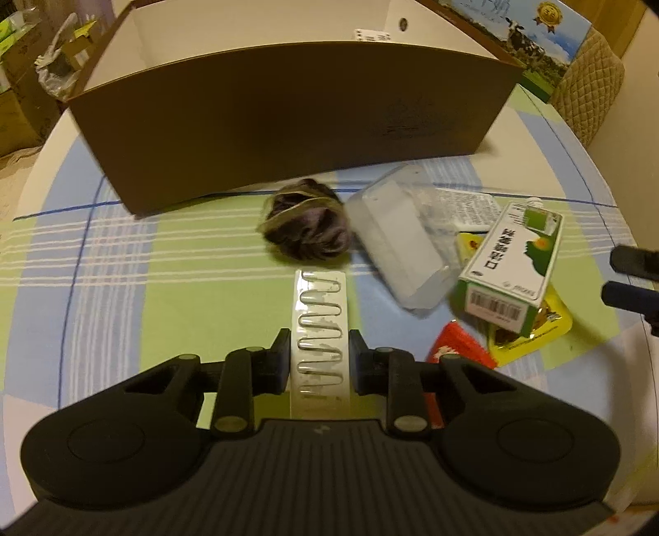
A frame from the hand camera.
Compared with the red candy wrapper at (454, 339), which side edge of the frame is the long white blister strip closer to, left or right?
(a) right
(b) left
(b) left
Using pixel coordinates with the origin at the top-left corner, does the red candy wrapper have a larger x value than the long white blister strip?
(a) no
(b) yes
(b) yes
Calling sorted(objects, key=lambda o: o.y) on pixel coordinates with y pointing down, which is first, the dark scrunchie or the red candy wrapper?
(a) the red candy wrapper
(b) the dark scrunchie
(b) the dark scrunchie
